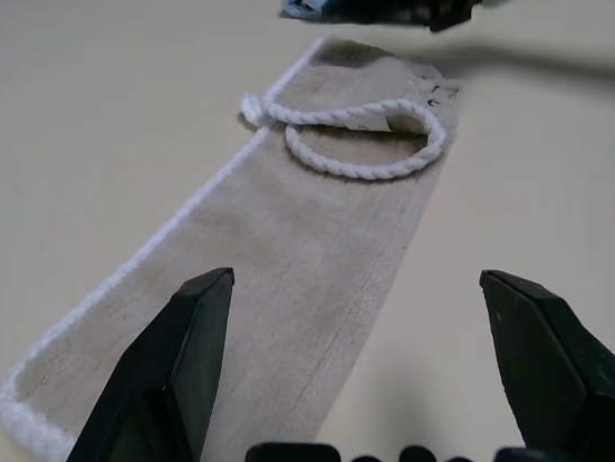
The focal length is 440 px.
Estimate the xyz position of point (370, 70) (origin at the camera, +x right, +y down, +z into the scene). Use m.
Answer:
(0.048, -0.124, 0.341)

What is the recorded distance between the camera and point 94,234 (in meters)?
0.234

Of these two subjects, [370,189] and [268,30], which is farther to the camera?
[268,30]

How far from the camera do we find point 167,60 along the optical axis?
1.250 ft

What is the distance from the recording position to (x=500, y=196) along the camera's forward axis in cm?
25.5

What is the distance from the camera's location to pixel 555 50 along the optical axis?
39.5cm

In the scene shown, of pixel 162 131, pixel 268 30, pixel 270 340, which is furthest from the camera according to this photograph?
pixel 268 30

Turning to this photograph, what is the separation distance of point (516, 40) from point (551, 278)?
0.960ft

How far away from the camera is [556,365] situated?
81 mm

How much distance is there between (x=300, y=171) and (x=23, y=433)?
180 mm

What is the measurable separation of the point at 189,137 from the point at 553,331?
261mm

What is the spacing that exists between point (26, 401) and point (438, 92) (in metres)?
0.311

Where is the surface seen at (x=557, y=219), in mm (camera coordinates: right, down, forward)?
(140, -7, 242)

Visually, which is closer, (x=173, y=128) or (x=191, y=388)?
(x=191, y=388)

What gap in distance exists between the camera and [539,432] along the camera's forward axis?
3.33 inches

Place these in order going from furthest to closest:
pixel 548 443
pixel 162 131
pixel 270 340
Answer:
pixel 162 131
pixel 270 340
pixel 548 443

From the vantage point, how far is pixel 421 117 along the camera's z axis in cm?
27.4

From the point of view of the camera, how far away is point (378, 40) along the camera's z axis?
40.5cm

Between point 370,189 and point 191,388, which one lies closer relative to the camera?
point 191,388

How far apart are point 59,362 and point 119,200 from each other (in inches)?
4.04

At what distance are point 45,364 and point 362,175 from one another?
0.179 m

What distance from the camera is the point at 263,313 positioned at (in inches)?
7.68

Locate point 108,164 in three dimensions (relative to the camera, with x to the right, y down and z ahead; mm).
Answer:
(-125, -42, 278)
